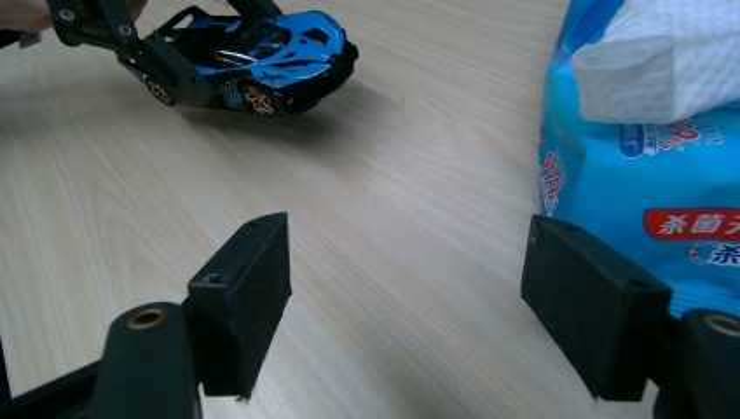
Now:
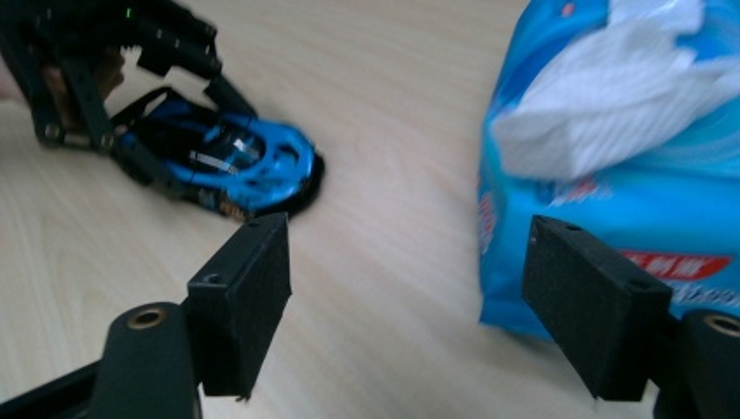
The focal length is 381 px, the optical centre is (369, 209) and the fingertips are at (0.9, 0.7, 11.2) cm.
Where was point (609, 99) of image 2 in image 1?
[725, 21]
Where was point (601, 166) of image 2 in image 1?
[709, 106]
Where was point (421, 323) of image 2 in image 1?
[477, 296]
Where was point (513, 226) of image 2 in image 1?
[592, 181]
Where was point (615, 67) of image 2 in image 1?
out of view
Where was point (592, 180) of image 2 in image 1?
[692, 127]
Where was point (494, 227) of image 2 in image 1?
[563, 188]
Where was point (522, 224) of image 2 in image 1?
[603, 179]
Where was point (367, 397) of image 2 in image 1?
[419, 372]
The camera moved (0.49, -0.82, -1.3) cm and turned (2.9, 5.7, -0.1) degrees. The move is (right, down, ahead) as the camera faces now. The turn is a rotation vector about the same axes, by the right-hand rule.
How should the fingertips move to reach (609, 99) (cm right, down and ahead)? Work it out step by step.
In image 1: (725, 21)
Lens distortion: small
Without the rotation = (725, 21) rotated by (-2.9, -5.7, 0.1) degrees = (654, 59)
Parallax in x = 654 - 609 = 45 px
Pixels from centre = 654 - 369 = 285 px
Depth = (focal length * move right - pixels from centre * move ahead) / parallax = (381 * 0.49 - 285 * (-1.3)) / 45 = (186.69 - (-370.5)) / 45 = 557.19 / 45 = 12.4 cm
Right of the camera = (x - centre x) * depth / focal length = (609 - 369) * 12.4 / 381 = 7.8 cm
Down from the camera = (y - centre y) * depth / focal length = (99 - 209) * 12.4 / 381 = -3.6 cm
From the fingertips = (right, down, depth) - fingertips = (7.8, -3.6, 12.4) - (0.9, 0.7, 11.2) = (6.9, -4.3, 1.2) cm
If I closed now, would that point be between the fingertips? no
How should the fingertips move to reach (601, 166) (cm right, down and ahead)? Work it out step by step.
In image 1: (709, 106)
Lens distortion: small
Without the rotation = (709, 106) rotated by (-2.9, -5.7, 0.1) degrees = (643, 134)
Parallax in x = 643 - 601 = 42 px
Pixels from centre = 643 - 369 = 274 px
Depth = (focal length * move right - pixels from centre * move ahead) / parallax = (381 * 0.49 - 274 * (-1.3)) / 42 = (186.69 - (-356.2)) / 42 = 542.89 / 42 = 12.9 cm
Right of the camera = (x - centre x) * depth / focal length = (601 - 369) * 12.9 / 381 = 7.9 cm
Down from the camera = (y - centre y) * depth / focal length = (166 - 209) * 12.9 / 381 = -1.5 cm
From the fingertips = (right, down, depth) - fingertips = (7.9, -1.5, 12.9) - (0.9, 0.7, 11.2) = (7.0, -2.2, 1.7) cm
If I closed now, would that point be between the fingertips? no
